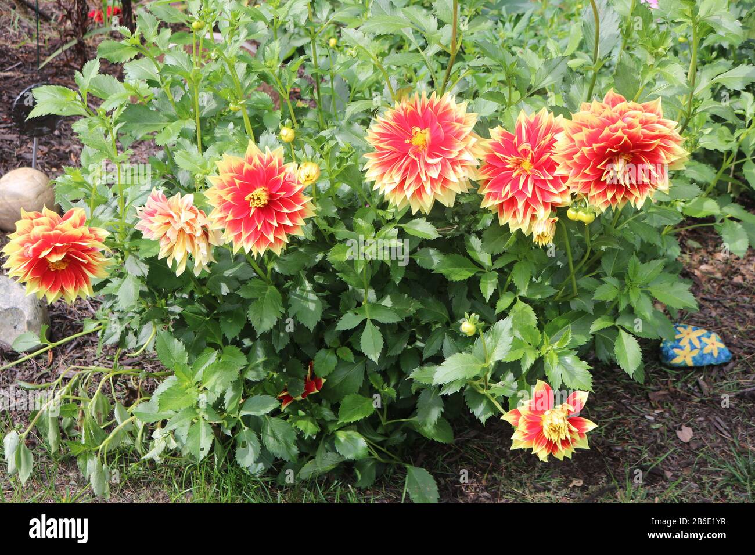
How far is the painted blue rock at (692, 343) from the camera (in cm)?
288.3
